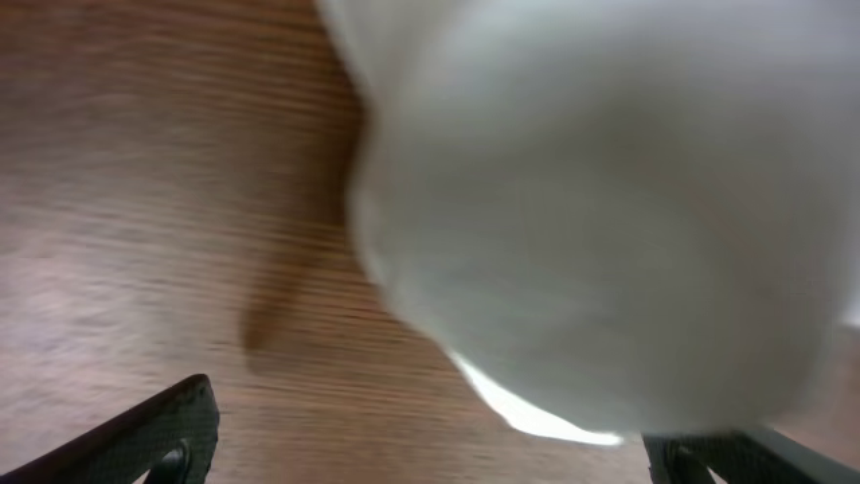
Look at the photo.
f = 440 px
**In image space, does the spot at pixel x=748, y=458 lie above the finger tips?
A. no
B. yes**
A

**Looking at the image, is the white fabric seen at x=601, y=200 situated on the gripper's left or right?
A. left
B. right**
B

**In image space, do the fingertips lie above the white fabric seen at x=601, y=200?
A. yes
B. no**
B

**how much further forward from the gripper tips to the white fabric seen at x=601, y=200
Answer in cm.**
1.4 cm.

